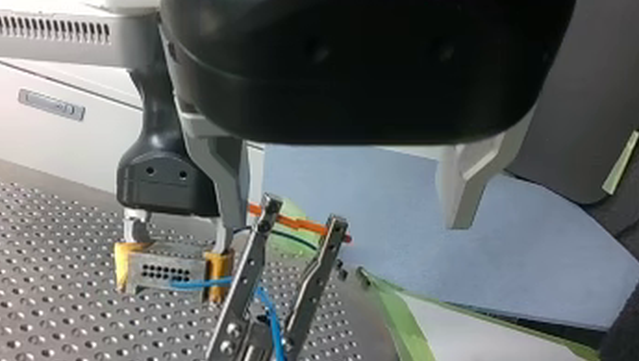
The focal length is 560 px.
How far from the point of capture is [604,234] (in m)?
1.04

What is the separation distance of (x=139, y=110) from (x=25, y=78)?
209 millimetres

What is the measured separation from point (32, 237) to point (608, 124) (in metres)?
1.04

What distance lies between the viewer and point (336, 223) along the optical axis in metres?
0.19

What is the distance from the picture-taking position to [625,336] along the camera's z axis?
2.278ft

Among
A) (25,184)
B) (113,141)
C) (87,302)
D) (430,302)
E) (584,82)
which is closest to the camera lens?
(87,302)

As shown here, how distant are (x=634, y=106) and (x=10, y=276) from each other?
3.518 feet

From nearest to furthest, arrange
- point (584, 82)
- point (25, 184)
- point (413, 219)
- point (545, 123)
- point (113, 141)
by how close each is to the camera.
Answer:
point (25, 184) < point (413, 219) < point (113, 141) < point (584, 82) < point (545, 123)

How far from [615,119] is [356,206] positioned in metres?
0.56

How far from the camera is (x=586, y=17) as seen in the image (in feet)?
3.84

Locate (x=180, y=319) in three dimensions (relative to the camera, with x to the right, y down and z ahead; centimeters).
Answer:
(-10.5, 10.6, 42.4)

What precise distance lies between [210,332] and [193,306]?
0.04m

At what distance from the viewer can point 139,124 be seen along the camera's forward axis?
1.08 metres

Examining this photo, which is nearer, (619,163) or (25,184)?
(25,184)

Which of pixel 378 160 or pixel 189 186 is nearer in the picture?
pixel 189 186

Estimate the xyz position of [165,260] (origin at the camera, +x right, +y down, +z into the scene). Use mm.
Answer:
(-86, 44, 311)

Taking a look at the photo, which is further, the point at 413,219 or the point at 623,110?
the point at 623,110

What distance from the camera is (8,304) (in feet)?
1.20

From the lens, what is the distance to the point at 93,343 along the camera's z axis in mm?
357

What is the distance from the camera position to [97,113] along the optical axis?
106.3 centimetres

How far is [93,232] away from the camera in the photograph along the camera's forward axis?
518mm

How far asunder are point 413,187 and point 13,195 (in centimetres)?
67.1

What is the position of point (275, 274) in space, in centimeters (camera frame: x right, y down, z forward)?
(-4.6, 9.8, 58.3)
